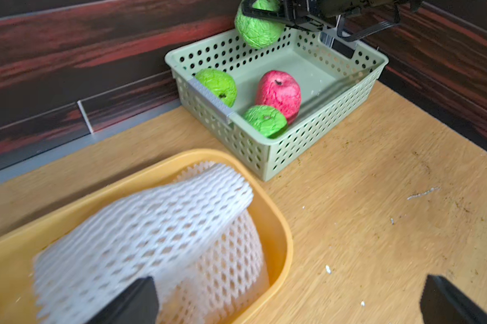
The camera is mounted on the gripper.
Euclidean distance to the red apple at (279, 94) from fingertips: 30.4 cm
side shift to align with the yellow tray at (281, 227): 0.2 cm to the left
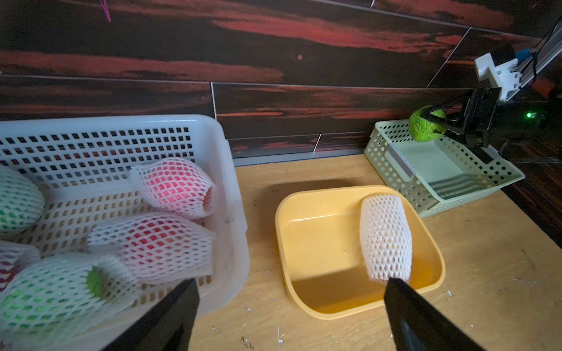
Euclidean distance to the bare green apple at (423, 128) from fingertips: 41.5 cm
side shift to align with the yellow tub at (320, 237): 5.5 cm to the right
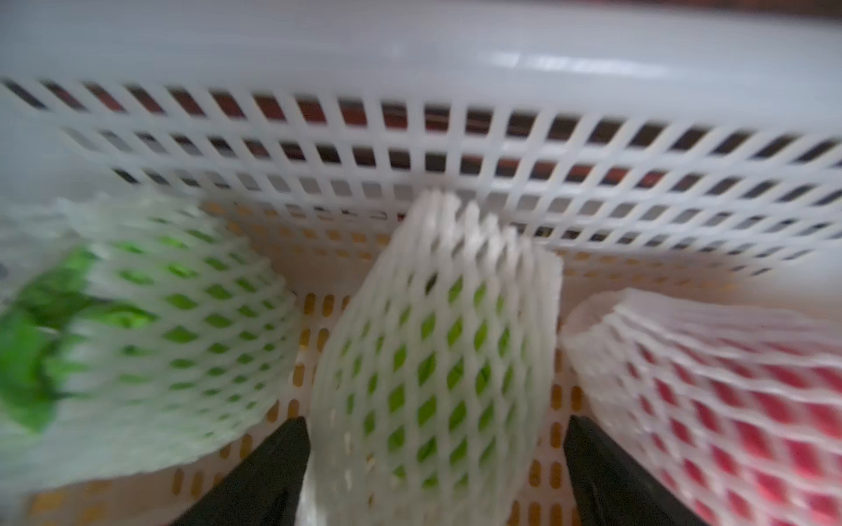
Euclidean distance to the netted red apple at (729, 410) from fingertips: 8.3 cm
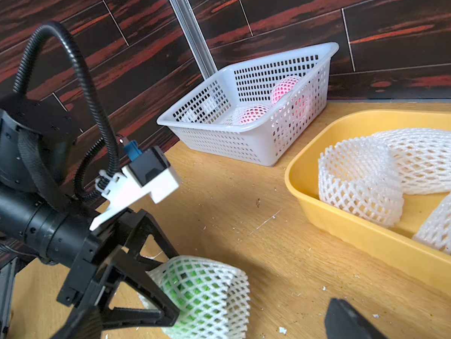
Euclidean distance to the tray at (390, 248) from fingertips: 19.3 cm
